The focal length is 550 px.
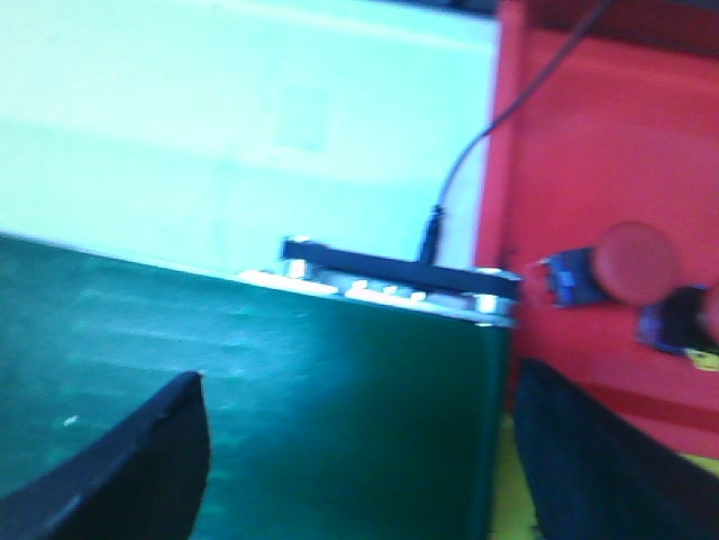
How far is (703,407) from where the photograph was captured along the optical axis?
0.31 meters

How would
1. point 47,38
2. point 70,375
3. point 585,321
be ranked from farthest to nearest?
point 47,38 → point 585,321 → point 70,375

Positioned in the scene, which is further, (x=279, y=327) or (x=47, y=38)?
(x=47, y=38)

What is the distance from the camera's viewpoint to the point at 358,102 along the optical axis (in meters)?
0.34

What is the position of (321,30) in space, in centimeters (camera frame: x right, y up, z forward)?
(-2.1, 14.0, 34.4)

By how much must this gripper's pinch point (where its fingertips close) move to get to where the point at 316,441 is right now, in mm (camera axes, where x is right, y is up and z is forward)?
(-20, -49, 127)

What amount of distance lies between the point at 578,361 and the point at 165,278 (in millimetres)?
228

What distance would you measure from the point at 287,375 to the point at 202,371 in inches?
1.47

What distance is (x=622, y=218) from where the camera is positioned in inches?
12.97

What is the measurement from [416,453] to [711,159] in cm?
25.3

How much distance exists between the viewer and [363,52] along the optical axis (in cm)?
34.3

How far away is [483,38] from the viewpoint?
0.34 m

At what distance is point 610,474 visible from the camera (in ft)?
0.25

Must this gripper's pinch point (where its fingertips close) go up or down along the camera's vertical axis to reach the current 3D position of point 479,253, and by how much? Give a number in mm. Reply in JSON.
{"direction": "up", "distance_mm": 34}

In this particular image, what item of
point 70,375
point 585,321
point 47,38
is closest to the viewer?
point 70,375

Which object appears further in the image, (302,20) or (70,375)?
(302,20)

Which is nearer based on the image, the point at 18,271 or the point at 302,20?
the point at 18,271

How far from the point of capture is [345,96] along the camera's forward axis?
1.111 ft

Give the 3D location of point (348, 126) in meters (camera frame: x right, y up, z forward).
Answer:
(-0.004, 0.079, 0.336)

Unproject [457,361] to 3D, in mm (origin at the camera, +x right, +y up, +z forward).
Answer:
(46, -47, 248)

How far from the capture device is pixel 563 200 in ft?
1.08

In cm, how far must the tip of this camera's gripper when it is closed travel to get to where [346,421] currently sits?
13.4

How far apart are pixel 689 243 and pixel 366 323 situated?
0.688 ft

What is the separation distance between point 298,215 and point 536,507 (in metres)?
0.24

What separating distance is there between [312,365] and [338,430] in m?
0.03

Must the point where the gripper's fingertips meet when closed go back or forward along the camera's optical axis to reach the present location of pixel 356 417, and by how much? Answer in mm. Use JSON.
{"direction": "forward", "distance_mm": 128}

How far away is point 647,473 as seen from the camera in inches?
2.87
